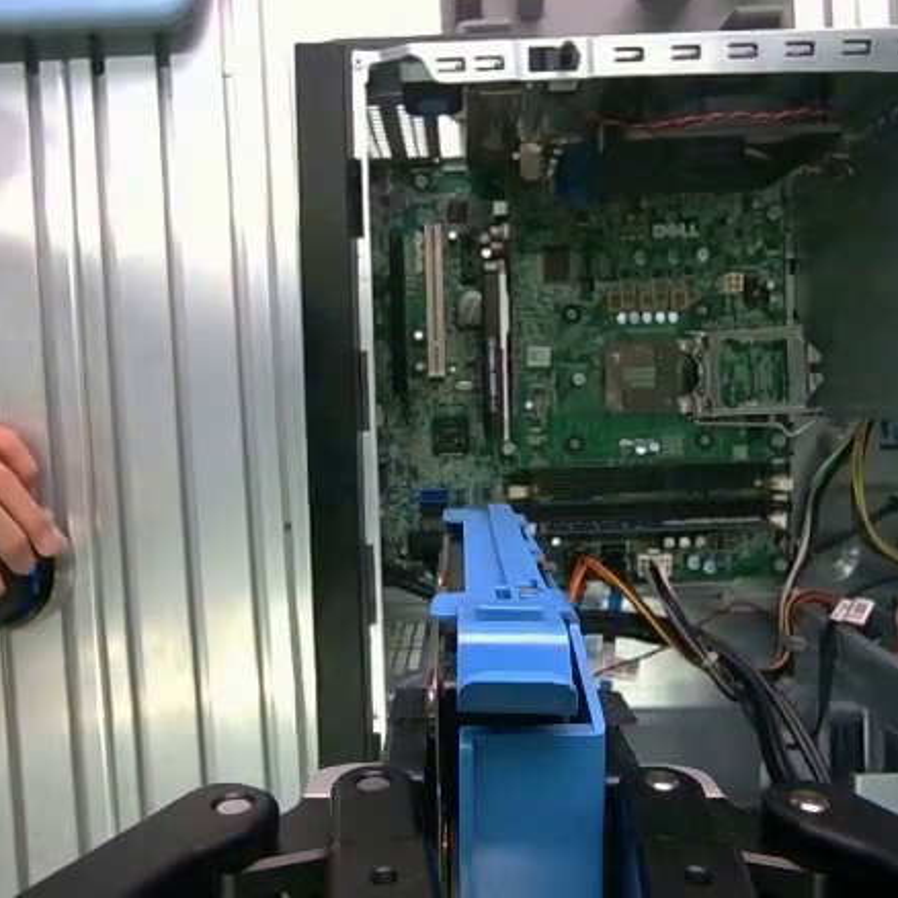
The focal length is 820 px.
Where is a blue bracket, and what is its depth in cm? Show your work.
Position in the image: (529, 743)
Endpoints: (457, 710), (598, 696)
Apparent span = √((598 - 457)² + (710 - 696)²) = 142 px
Actual span ≈ 2.2 cm
Depth = focal length · actual span / apparent span = 820 · 2.2 / 142 = 12.7 cm
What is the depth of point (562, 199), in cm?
46.5
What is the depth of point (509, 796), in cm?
12.0
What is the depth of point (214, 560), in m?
0.49
